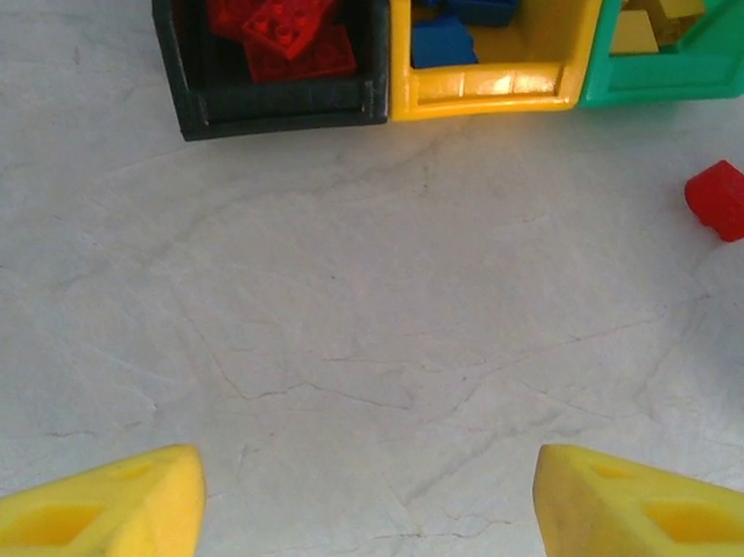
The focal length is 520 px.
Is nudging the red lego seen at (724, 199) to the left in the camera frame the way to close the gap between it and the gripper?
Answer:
yes
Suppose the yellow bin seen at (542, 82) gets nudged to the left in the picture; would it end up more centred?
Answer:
yes
